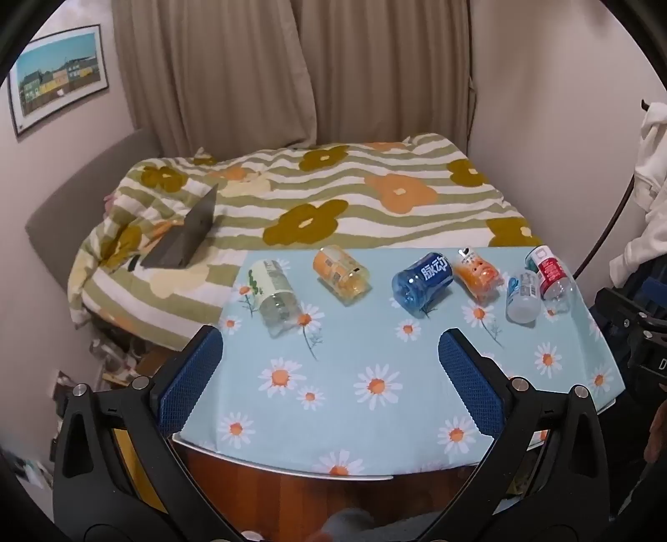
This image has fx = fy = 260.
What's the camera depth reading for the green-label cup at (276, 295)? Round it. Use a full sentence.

The estimated depth of the green-label cup at (276, 295) from the camera is 36 cm.

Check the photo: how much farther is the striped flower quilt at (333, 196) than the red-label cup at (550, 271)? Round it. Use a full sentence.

The difference in camera distance, the striped flower quilt at (333, 196) minus the red-label cup at (550, 271), is 61 cm.

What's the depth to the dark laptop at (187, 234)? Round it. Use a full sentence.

The dark laptop at (187, 234) lies at roughly 74 cm from the camera.

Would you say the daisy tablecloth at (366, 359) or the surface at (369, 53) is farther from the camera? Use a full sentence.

Comparing the daisy tablecloth at (366, 359) with the surface at (369, 53), the object at greater depth is the surface at (369, 53).

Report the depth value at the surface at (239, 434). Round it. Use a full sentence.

The depth of the surface at (239, 434) is 26 cm.

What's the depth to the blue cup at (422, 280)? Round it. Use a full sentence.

The blue cup at (422, 280) lies at roughly 36 cm from the camera.

